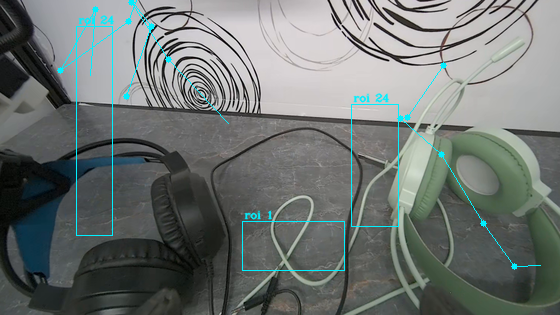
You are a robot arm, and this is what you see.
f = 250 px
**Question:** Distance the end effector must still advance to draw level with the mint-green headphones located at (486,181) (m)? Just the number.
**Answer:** 0.194

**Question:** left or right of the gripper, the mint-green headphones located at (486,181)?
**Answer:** right

